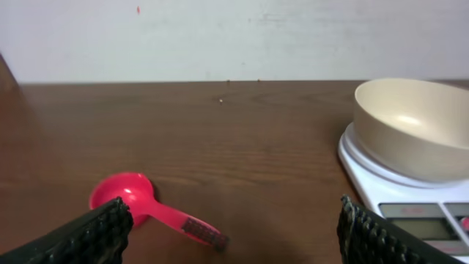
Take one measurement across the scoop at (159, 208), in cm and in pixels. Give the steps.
Real size ≈ 14.8 cm
Edge pixels: (99, 184), (220, 233)
Size in pixels = √((220 - 99)² + (233 - 184)²) = 131 px
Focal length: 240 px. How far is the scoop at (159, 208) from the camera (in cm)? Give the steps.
Distance = focal length · real size / size in pixels = 240 · 14.8 / 131 = 27.1 cm
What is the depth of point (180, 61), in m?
0.576
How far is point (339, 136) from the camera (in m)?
0.403
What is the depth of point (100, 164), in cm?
34.6
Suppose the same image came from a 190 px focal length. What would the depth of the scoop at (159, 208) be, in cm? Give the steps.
Distance = focal length · real size / size in pixels = 190 · 14.8 / 131 = 21.5 cm
